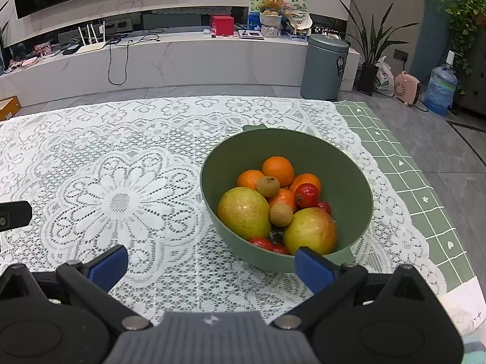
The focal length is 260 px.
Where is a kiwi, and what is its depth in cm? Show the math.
Location: (267, 185)
Edge pixels: (260, 178), (276, 194)
Size in pixels = √((276 - 260)² + (194 - 178)²) = 23 px
Actual size ≈ 2.6 cm
Depth = focal length · actual size / size in pixels = 260 · 2.6 / 23 = 29.4 cm
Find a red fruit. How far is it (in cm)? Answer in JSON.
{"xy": [307, 194], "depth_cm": 29.0}
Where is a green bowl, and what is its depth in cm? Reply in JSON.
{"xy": [346, 189], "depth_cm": 30.2}
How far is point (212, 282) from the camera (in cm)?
27.7
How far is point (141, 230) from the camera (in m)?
0.33
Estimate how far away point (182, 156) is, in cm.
43.0
